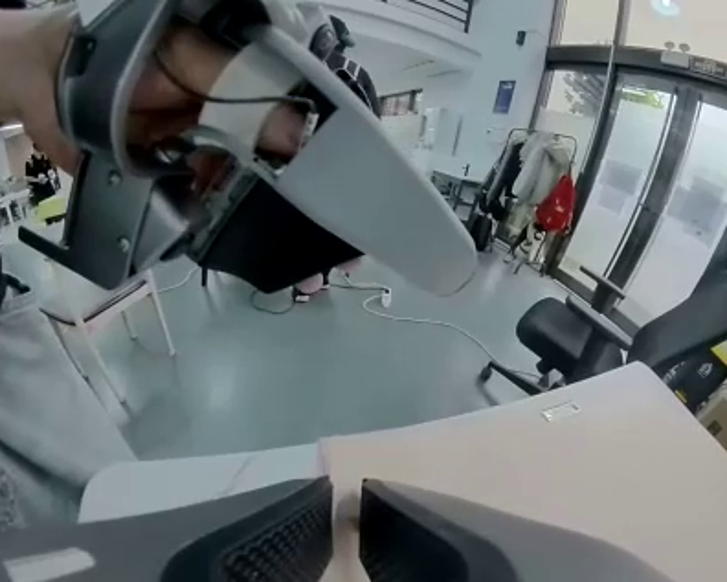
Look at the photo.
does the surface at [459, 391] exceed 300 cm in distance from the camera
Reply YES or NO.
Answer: NO
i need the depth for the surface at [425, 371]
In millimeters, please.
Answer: 1305 mm.
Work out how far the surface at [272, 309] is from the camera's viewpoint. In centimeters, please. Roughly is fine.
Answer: That's 158 cm.
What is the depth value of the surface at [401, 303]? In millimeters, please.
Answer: Roughly 1825 mm.
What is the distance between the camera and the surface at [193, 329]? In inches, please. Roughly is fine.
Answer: Roughly 52 in.
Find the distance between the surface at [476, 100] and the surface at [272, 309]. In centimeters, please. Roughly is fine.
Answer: Around 382 cm.
